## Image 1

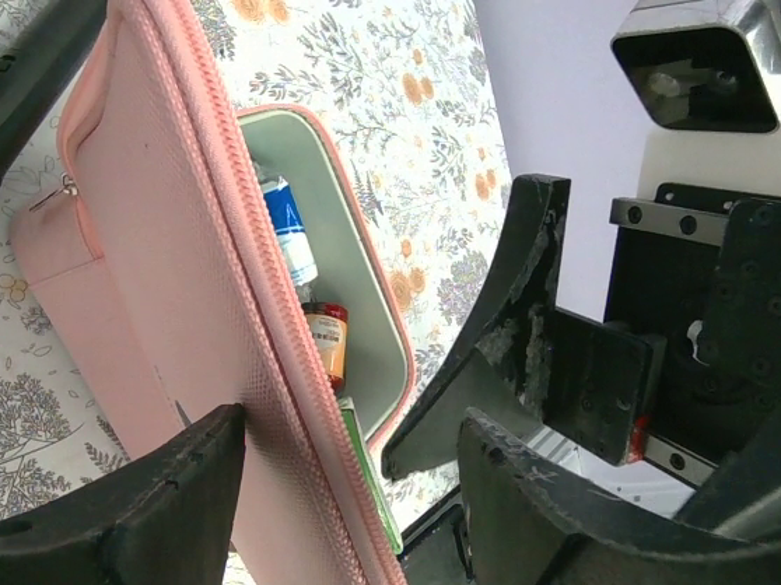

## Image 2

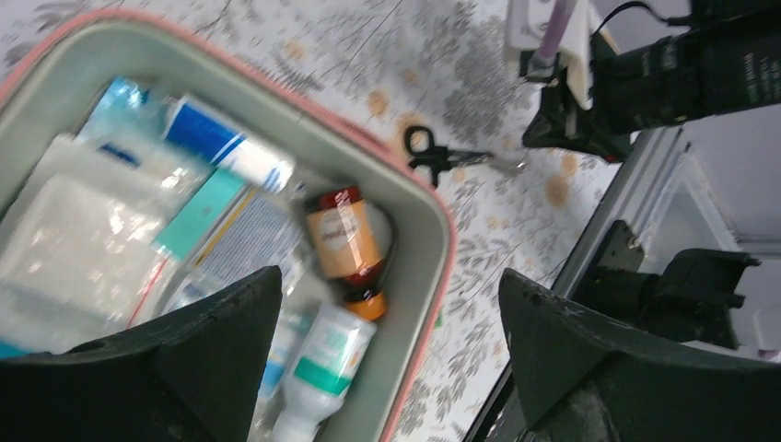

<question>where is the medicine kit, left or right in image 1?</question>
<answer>left</answer>
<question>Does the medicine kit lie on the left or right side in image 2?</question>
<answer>left</answer>
